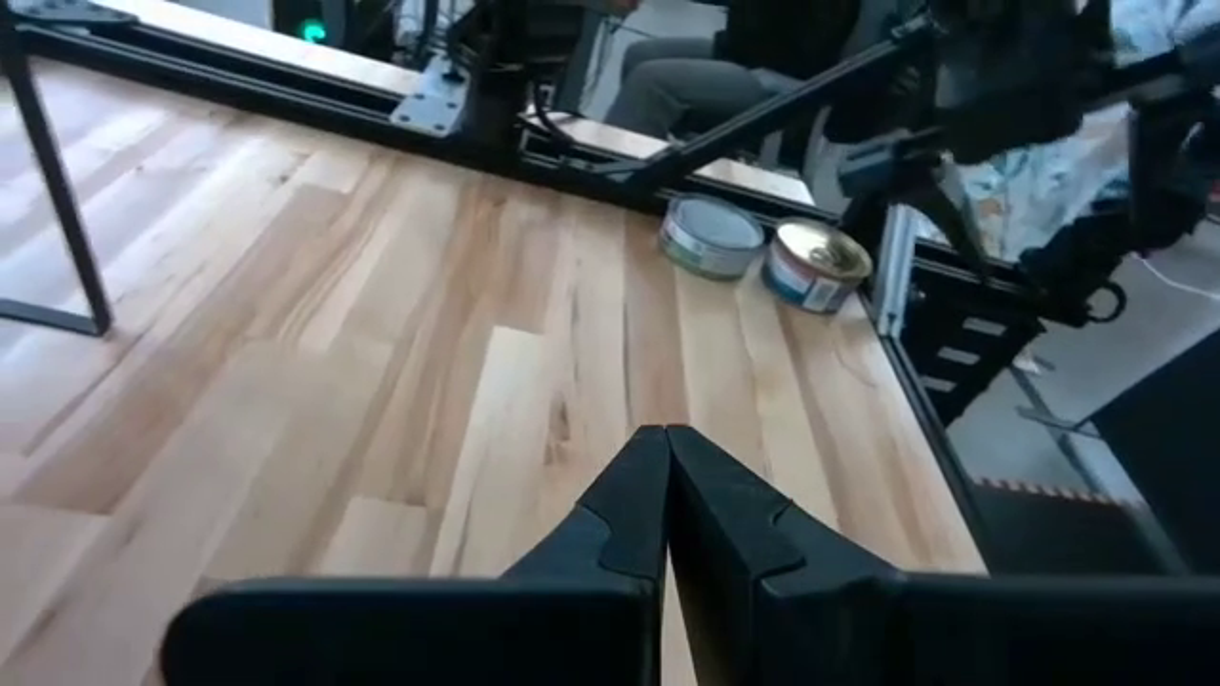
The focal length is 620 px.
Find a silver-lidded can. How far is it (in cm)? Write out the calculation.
Location: (814, 269)
Edges: (769, 249), (858, 283)
Size in the image = sqrt((858 - 769)^2 + (283 - 249)^2) = 95 px
True size: about 7.8 cm
Depth = focal length * true size / size in the image = 620 * 7.8 / 95 = 50.9 cm
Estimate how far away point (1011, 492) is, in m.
1.697
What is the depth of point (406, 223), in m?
0.462
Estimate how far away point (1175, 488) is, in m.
1.720
